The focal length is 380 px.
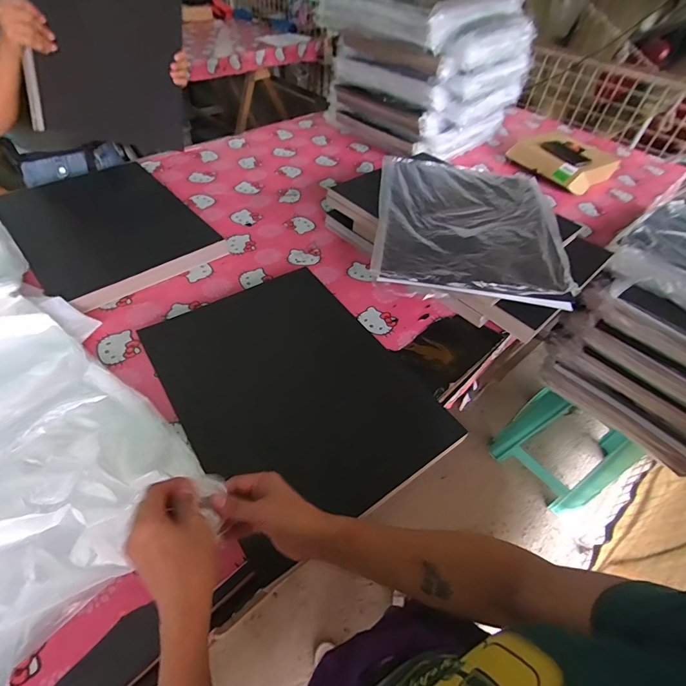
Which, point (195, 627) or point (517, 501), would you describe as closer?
point (195, 627)

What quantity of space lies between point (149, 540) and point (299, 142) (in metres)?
1.44

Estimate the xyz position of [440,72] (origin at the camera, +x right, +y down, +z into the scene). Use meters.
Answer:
(0.286, -0.791, 1.099)

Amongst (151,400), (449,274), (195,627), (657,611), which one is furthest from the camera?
(449,274)

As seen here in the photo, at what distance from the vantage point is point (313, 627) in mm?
1177

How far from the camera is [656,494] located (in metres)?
1.33

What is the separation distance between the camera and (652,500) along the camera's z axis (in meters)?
1.32

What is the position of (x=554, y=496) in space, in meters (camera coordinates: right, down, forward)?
(0.865, 0.628, 1.534)

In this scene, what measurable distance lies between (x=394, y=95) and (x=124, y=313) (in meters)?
1.10

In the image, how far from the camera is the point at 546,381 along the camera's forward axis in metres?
1.14

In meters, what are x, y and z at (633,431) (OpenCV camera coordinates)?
(0.786, 0.240, 1.016)

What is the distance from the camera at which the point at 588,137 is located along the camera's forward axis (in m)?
1.72

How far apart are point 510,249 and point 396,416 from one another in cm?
48.3

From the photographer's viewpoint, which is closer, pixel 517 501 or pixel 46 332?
pixel 46 332

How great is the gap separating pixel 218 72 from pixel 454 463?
239.7 centimetres

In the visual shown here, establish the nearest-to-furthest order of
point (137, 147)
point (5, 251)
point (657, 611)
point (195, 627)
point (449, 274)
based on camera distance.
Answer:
point (657, 611) < point (195, 627) < point (449, 274) < point (5, 251) < point (137, 147)

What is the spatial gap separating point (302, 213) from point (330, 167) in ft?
0.94

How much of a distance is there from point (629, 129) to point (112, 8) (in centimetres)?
238.8

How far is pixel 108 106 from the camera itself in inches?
52.61

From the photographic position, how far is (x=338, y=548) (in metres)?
0.39

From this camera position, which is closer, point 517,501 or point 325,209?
point 325,209

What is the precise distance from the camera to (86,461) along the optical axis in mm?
547

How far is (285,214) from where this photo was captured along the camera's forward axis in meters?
1.10
